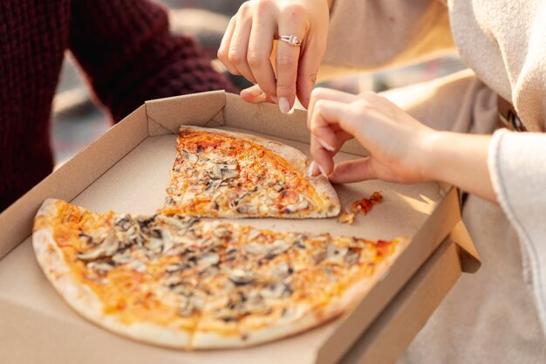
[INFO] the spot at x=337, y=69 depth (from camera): 128 cm
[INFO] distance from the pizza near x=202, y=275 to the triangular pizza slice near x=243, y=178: 16 cm
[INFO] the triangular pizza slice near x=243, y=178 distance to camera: 99 cm
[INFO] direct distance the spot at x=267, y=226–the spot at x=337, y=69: 39 cm
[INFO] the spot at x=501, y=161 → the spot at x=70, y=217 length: 36 cm
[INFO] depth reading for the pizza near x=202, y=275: 86 cm
